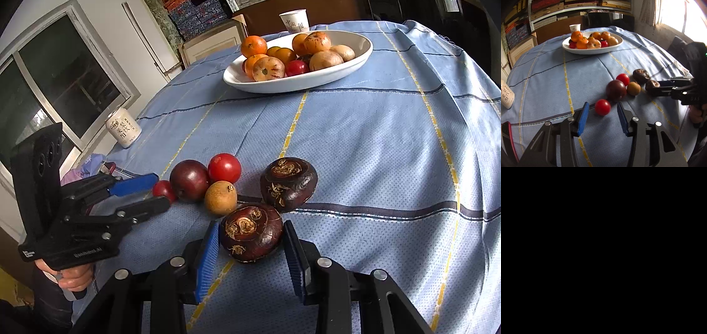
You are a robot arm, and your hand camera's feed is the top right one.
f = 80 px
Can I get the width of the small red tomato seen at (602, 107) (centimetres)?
I'd say 2.6 centimetres.
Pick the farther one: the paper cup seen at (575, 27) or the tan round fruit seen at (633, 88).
The paper cup is farther.
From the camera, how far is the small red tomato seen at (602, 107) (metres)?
It's roughly 0.117 metres from the lens.
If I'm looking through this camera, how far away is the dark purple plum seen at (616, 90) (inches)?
About 5.0 inches from the camera.
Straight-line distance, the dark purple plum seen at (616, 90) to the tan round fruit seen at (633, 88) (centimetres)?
That's roughly 4.2 centimetres.
